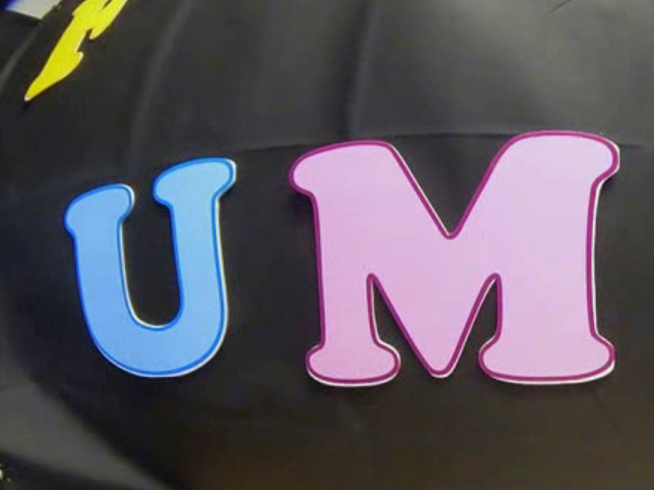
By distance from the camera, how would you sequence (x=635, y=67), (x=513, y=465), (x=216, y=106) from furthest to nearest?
(x=216, y=106) > (x=513, y=465) > (x=635, y=67)

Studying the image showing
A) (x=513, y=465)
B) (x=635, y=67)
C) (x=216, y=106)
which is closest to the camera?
(x=635, y=67)

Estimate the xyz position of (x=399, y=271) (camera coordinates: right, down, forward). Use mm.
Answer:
(81, 34, 523)

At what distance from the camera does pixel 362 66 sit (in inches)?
21.76

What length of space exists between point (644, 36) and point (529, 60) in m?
0.141

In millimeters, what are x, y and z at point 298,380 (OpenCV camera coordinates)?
(-42, 186, 586)

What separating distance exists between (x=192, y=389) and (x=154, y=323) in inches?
4.70

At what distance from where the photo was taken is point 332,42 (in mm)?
570

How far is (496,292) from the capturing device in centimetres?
48.1

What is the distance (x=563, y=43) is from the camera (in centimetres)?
46.4

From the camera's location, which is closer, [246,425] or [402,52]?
[402,52]

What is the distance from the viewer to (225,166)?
1.978 ft

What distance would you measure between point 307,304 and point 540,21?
1.516 feet

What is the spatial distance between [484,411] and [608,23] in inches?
21.75

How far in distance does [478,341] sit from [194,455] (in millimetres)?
529

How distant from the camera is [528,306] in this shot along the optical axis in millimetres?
466

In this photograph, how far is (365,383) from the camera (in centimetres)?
54.7

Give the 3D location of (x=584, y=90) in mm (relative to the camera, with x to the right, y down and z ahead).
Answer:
(253, -209, 451)

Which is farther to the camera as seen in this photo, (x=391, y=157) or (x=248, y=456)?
(x=248, y=456)

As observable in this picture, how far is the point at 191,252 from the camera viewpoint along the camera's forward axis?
2.033ft

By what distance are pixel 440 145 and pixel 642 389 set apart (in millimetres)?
390

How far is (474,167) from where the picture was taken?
19.40 inches

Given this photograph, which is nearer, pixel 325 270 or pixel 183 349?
pixel 325 270
